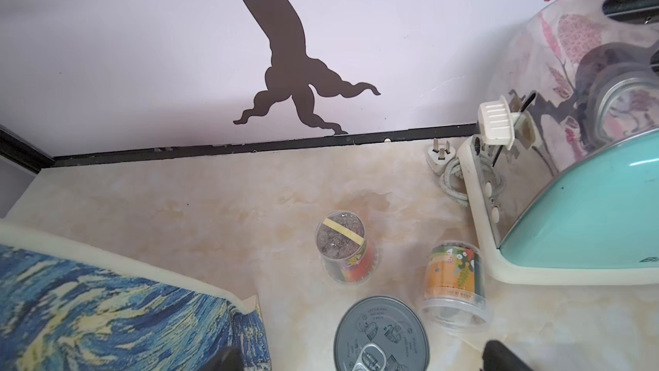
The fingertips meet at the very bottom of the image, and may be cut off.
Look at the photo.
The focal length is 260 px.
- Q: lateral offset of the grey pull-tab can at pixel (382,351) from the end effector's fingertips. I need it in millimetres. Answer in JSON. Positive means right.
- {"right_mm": 13}
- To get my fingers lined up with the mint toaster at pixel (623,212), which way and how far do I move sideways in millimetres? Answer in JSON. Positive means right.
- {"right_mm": 180}
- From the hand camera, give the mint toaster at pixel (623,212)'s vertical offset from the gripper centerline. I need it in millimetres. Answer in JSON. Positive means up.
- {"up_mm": 7}
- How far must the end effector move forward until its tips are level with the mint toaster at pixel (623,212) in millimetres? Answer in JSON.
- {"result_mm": 102}
